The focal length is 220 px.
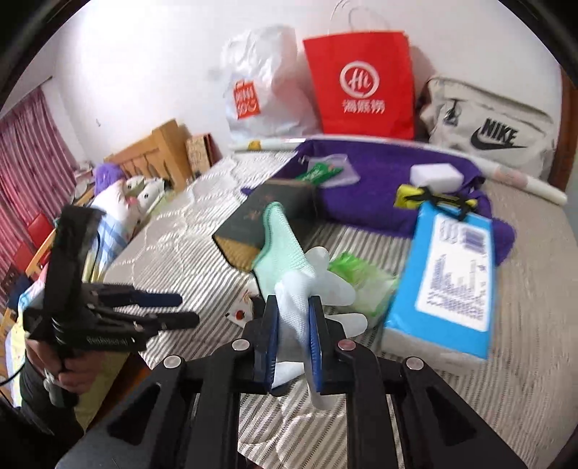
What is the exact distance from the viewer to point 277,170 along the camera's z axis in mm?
461

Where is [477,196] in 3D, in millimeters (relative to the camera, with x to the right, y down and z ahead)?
(265, -71, 234)

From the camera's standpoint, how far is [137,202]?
1.00 meters

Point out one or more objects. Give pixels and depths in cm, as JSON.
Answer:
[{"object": "glove", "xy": [289, 260], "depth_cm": 13.4}]

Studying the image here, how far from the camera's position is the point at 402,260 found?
9.47 inches

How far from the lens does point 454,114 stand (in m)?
0.30

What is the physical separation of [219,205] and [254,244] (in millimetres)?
235

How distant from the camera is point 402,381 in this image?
0.06 m

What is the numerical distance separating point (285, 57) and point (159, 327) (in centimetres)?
57.0

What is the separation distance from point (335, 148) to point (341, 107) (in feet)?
0.41

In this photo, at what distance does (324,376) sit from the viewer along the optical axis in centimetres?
6.3

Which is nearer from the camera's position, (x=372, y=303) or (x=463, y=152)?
(x=372, y=303)

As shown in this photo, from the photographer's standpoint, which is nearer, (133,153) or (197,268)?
(197,268)

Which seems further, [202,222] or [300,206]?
[202,222]

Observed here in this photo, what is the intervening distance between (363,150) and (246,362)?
433 millimetres

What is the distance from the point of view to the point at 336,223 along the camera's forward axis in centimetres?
30.5

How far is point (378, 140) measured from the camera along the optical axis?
0.39 metres

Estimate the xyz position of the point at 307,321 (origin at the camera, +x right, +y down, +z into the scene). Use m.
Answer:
(0.007, 0.039, 0.110)
